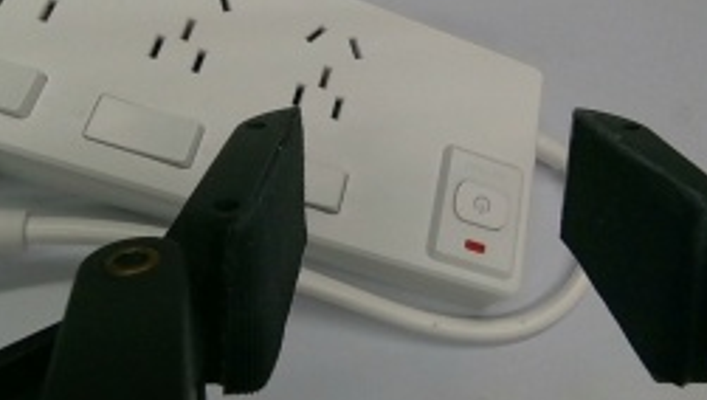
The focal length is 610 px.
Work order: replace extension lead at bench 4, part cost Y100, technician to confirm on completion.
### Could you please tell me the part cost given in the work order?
The part cost is Y100.

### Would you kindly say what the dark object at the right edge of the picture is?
It is one of the black jaws of a gripper.

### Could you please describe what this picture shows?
Two black gripper jaws are in front of a white power strip with sockets, switches and a cable, resting on a pale surface.

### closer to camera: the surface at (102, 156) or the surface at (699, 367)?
The surface at (699, 367)

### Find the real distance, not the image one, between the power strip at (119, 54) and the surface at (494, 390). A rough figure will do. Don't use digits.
Six inches

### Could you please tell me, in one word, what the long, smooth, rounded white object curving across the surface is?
Cable

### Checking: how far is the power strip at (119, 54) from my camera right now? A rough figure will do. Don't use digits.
Seven inches

